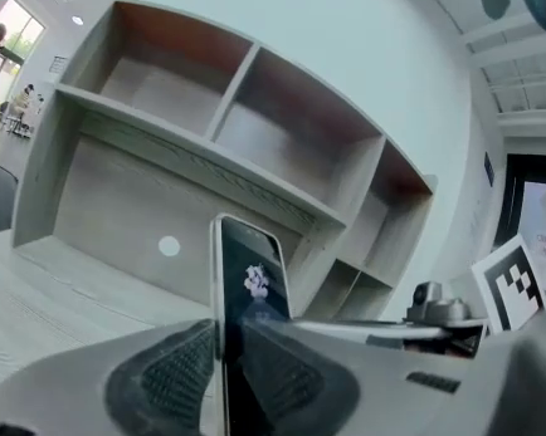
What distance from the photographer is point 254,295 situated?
135 mm

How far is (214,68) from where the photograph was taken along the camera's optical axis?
0.357 m

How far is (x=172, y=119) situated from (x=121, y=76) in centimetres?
17.7

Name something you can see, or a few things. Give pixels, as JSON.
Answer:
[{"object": "phone", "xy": [247, 324]}]

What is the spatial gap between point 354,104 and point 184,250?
478 mm

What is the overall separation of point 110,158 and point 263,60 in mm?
377

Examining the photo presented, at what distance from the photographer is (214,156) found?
0.310 metres

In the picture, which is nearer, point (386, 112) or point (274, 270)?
point (274, 270)

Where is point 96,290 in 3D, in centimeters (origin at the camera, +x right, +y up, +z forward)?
(-32.7, -13.9, 24.3)

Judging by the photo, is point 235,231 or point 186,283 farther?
point 186,283

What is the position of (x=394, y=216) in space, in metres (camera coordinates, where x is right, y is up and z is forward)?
(0.375, 0.007, 0.564)

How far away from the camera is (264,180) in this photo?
1.052 ft

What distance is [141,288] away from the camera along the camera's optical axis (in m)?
0.343

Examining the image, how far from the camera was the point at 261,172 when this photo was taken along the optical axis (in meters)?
0.300

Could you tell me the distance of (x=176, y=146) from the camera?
345 mm

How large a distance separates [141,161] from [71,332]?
1.153 ft

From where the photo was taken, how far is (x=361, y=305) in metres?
0.520
